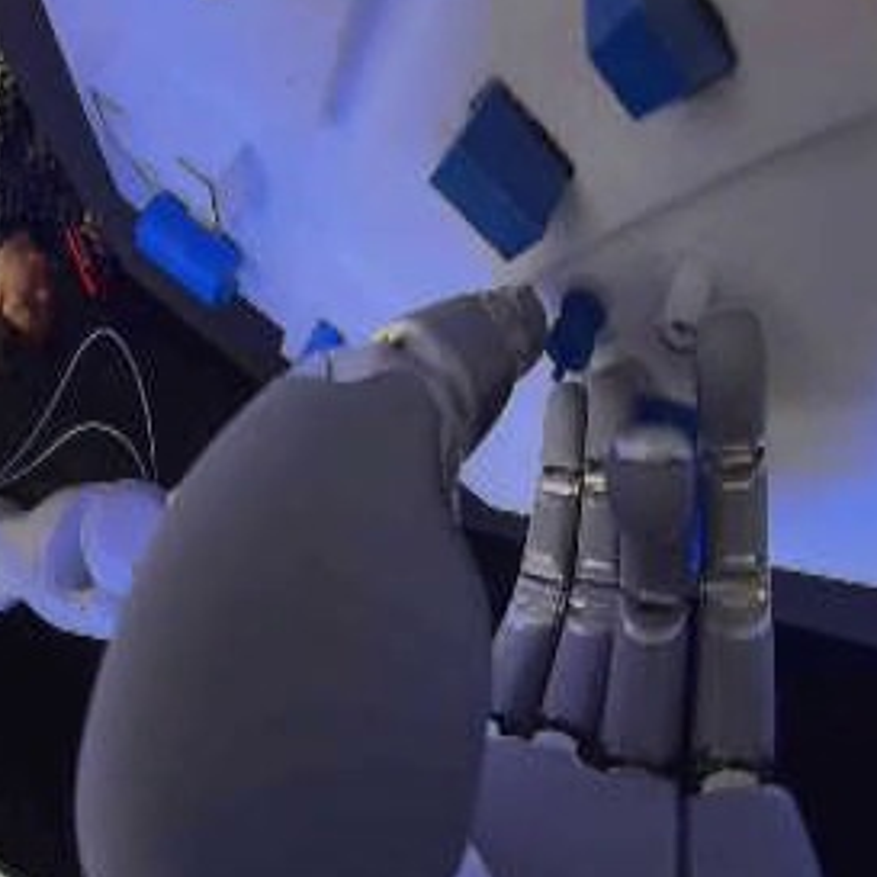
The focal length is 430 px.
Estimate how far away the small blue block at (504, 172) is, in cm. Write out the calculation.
Physical span ≈ 2.0 cm
Edges: (463, 131), (547, 215)
Apparent span = √((547 - 463)² + (215 - 131)²) = 119 px
Depth = focal length · physical span / apparent span = 430 · 2.0 / 119 = 7.2 cm
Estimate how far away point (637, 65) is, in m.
0.040
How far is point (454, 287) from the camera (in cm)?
13.9
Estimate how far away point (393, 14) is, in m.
0.070
